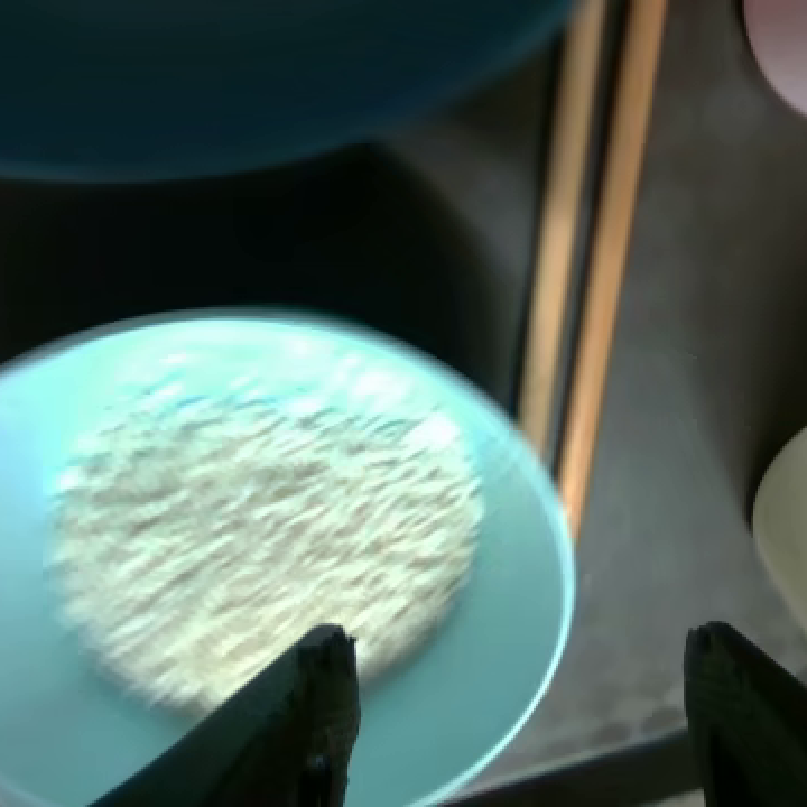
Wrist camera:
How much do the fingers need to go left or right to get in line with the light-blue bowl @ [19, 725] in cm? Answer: 10 cm to the left
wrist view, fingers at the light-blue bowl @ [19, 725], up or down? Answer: down
